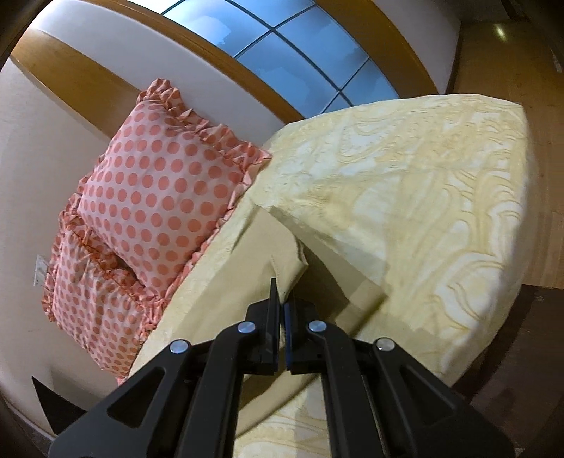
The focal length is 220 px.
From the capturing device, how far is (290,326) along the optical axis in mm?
80

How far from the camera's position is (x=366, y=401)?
0.041 metres

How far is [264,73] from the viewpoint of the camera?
2.784ft

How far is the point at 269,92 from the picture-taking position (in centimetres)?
59.5

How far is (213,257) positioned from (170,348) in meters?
0.296

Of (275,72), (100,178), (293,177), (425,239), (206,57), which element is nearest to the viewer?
(425,239)

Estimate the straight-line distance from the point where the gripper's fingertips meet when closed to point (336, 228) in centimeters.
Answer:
6.1

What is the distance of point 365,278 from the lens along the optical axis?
11.0cm

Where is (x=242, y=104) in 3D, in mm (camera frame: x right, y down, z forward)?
(-117, -381, 580)

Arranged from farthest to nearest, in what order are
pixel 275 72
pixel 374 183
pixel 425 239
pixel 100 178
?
pixel 275 72, pixel 100 178, pixel 374 183, pixel 425 239

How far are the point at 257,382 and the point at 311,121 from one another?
0.383 meters

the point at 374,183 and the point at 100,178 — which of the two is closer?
the point at 374,183

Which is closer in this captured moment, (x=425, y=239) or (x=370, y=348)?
(x=370, y=348)

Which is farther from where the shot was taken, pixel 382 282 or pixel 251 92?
pixel 251 92

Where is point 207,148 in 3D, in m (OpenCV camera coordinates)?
(-0.155, -0.171, 0.421)

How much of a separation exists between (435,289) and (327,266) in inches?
2.66

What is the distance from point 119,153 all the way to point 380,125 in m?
0.526

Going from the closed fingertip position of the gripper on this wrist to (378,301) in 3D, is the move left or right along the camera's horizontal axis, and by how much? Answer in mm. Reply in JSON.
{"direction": "right", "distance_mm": 49}

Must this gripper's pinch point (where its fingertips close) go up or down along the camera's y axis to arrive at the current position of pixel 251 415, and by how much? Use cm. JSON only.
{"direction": "down", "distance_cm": 8.8}

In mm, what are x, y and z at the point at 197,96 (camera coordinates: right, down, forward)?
(-247, -395, 522)

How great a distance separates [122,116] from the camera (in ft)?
1.495

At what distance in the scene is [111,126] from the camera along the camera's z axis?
454 mm

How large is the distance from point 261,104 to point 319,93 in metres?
0.568

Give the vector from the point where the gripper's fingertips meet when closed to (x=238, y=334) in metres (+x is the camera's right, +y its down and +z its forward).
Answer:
(-0.017, 0.002, -0.057)

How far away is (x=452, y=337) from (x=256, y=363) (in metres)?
0.079

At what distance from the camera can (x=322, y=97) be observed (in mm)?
992

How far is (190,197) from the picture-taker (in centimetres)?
40.5
